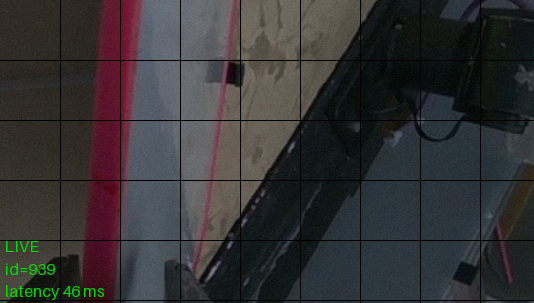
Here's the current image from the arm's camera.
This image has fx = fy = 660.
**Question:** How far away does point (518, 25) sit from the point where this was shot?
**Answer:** 506mm

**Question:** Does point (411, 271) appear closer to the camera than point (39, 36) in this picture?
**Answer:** no

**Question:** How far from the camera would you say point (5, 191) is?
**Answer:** 307mm

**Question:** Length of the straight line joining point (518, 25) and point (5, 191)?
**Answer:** 378mm

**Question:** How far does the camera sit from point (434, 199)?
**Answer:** 814mm

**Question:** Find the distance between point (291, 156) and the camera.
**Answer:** 522mm

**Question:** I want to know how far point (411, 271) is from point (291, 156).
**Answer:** 359mm

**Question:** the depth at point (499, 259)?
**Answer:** 1279mm

